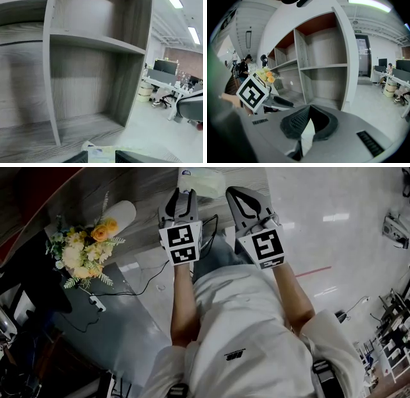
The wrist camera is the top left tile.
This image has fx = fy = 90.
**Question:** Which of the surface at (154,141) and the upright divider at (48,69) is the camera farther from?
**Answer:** the surface at (154,141)

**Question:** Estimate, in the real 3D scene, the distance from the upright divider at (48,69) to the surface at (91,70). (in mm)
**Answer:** 192 millimeters

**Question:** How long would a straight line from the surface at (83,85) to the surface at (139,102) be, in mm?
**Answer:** 2463 millimeters

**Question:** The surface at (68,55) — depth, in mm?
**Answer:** 285 millimeters

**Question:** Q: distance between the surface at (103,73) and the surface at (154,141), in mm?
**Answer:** 327 millimeters

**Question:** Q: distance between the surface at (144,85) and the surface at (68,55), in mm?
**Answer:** 2541 millimeters

